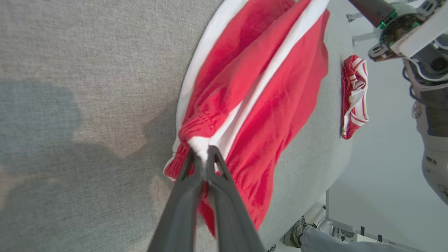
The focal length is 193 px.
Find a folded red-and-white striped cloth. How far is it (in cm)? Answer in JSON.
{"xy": [355, 95], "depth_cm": 43.7}
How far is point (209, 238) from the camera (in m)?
0.20
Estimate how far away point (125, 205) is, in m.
0.14
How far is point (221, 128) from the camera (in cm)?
13.0
